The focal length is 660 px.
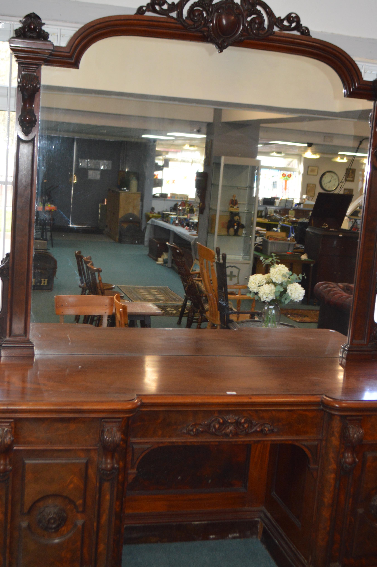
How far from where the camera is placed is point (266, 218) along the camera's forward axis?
2940mm

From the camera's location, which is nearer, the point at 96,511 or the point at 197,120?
the point at 96,511

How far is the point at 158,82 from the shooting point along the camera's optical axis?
2870mm

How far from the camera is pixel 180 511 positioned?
316 cm

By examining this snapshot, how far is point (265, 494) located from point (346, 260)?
1.22 metres

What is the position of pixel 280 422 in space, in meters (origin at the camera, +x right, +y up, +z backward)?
(0.36, -0.55, -2.58)

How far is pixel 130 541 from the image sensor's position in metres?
3.09

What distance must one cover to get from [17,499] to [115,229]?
1.16m

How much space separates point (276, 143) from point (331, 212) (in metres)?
0.42

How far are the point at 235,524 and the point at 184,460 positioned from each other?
0.45 m

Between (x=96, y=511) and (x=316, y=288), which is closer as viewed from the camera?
(x=96, y=511)

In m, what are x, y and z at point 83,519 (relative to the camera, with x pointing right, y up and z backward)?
(-0.39, -0.88, -2.45)

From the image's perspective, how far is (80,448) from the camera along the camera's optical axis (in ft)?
7.83

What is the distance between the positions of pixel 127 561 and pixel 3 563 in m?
0.72

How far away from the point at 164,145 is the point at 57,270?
2.30 feet

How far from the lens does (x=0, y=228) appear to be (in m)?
3.11

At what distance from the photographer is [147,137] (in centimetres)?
285

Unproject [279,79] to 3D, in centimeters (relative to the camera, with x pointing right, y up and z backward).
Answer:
(41, 92, -298)

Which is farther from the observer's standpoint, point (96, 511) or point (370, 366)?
point (370, 366)

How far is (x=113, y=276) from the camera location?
115 inches

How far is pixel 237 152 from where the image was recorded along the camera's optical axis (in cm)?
290
